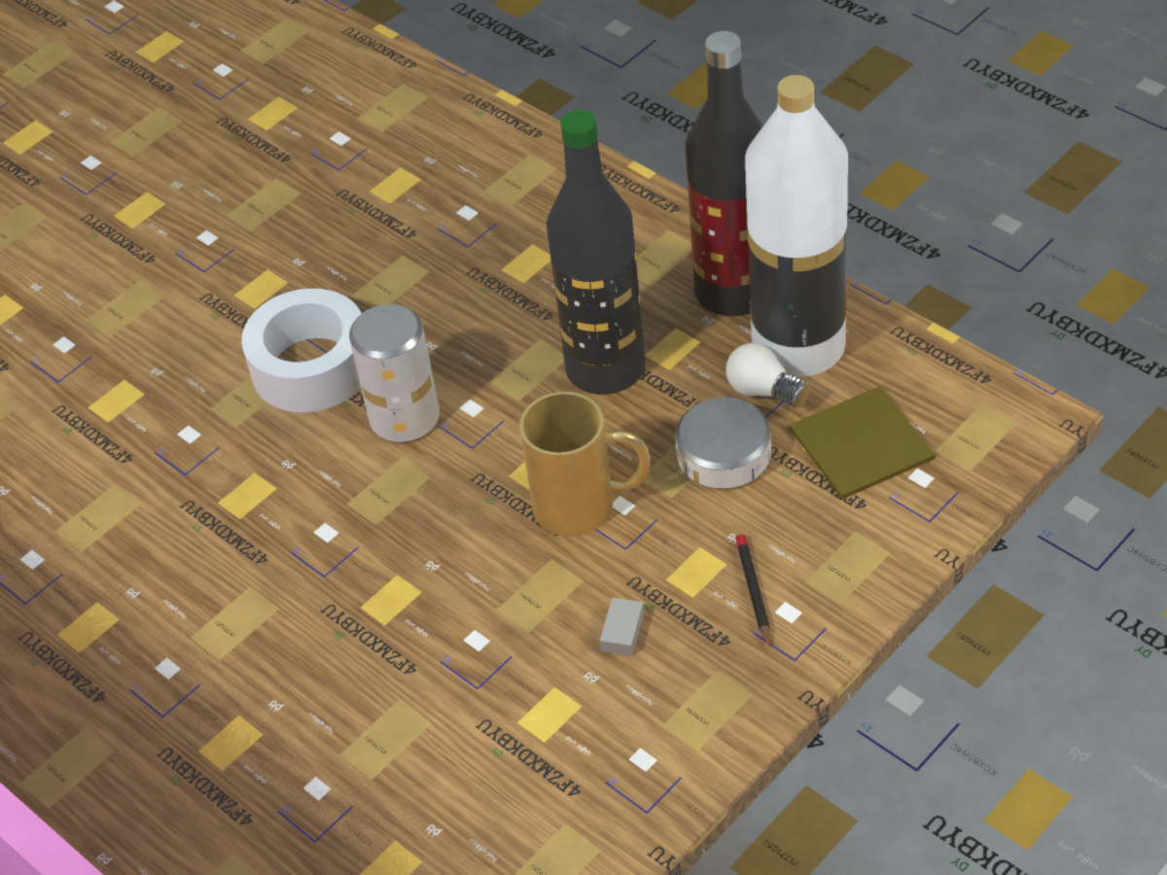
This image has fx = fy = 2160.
The pencil near 753,586 and the spot at 543,13: which of them is farther from the lens? Answer in a sentence.
As for the pencil near 753,586 and the spot at 543,13, the farther away is the spot at 543,13.

Where along the depth axis is the tile near 862,442, counting from the camera? Round it. Answer in a sentence.
The tile near 862,442 appears at a camera distance of 6 feet.

Tell me how far into the scene the spot at 1113,150 sits, measured from the camera. Round it. Answer in a sentence.
The image puts the spot at 1113,150 at a depth of 10 feet.

What is the depth value of the block near 621,626? Round it. Answer in a sentence.
The estimated depth of the block near 621,626 from the camera is 6 feet.

What's the straight distance from the spot at 1113,150 over to the tile near 862,442? Round it. Answer in a sentence.
The 3D distance between the spot at 1113,150 and the tile near 862,442 comes to 5 feet.

Estimate depth: the mug near 578,474. Round it. Answer in a sentence.
Measured from the camera, the mug near 578,474 is 6 feet away.

Depth of the spot at 835,607 from the viewer? Round it. Answer in a sentence.
From the lens, the spot at 835,607 is about 6 feet away.

Checking: how far is the spot at 406,315 from my camera right now? Round it. Answer in a sentence.
The image puts the spot at 406,315 at a depth of 6 feet.

